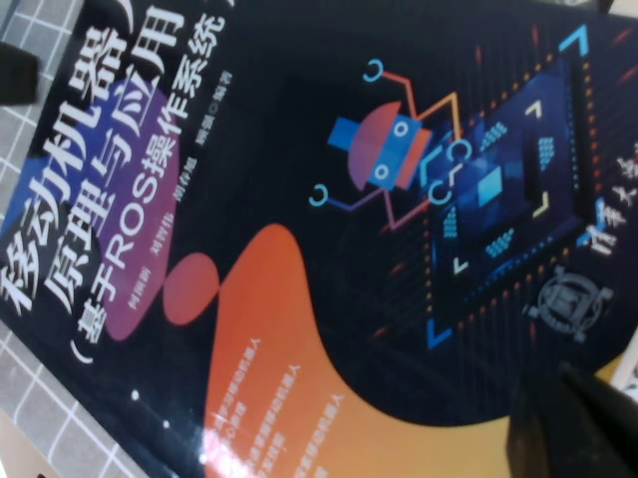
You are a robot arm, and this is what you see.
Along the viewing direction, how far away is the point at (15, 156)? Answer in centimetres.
43.4

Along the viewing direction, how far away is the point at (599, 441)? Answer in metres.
0.088

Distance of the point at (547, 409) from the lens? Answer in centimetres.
9.9

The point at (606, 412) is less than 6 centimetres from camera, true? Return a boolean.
false

